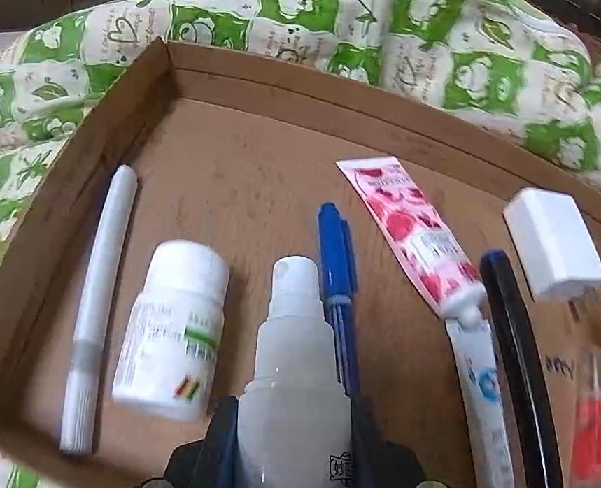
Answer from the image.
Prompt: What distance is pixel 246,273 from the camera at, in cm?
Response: 18.2

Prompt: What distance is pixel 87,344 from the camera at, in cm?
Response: 14.4

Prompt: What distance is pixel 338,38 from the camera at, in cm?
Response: 23.2

